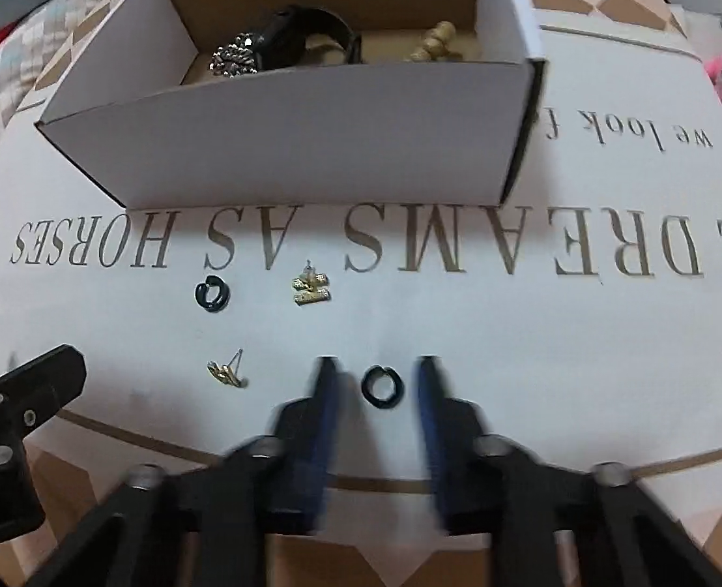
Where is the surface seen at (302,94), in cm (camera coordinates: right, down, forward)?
(-1.6, -5.4, 9.9)

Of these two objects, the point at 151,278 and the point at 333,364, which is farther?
the point at 151,278

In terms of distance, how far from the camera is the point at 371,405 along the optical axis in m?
0.131

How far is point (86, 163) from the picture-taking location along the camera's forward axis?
13.5 centimetres

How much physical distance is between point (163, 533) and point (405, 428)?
84 millimetres

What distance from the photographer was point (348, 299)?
0.473 feet

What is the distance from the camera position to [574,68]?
165 mm

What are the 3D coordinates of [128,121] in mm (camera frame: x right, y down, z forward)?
(-80, -56, 111)

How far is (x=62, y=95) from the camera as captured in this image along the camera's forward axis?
11.7cm

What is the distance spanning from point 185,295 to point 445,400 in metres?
0.112

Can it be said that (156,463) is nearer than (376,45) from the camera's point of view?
Yes

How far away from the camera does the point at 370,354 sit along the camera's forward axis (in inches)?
5.39

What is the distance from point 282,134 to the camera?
11.8 centimetres

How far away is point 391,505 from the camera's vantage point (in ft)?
0.392

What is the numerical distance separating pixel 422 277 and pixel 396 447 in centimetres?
6.0

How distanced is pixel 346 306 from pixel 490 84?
8.8 cm

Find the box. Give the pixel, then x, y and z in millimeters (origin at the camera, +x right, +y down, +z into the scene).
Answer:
(315, 131), at (-14, -49, 115)

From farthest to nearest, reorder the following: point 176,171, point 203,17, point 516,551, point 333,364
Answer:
point 203,17, point 176,171, point 333,364, point 516,551

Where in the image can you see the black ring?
[381, 385]
